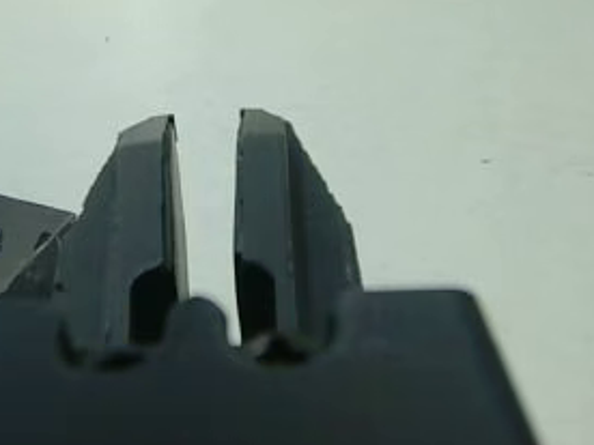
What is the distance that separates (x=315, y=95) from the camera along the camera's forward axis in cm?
32.0

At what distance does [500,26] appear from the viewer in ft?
1.284

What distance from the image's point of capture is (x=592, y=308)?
0.212 metres

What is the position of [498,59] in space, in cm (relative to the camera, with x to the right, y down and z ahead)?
(10.8, -8.8, 35.3)

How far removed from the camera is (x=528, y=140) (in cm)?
28.7

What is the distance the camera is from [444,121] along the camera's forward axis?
0.989 ft

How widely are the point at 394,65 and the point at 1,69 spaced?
0.733 ft

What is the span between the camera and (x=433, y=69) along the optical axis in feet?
1.125

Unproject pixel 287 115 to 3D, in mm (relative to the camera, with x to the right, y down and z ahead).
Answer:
(-5, -52, 305)

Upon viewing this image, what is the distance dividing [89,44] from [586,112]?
10.78 inches

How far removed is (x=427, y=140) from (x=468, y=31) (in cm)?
13.3

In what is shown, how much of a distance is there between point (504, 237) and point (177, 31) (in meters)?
0.246

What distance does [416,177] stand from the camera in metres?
0.265

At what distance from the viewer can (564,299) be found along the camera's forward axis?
21.5cm

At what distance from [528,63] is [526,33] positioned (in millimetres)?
42

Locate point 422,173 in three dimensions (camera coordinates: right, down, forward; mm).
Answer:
(51, -21, 268)

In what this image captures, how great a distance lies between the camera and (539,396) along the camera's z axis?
0.614 feet

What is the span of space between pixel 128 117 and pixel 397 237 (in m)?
0.146
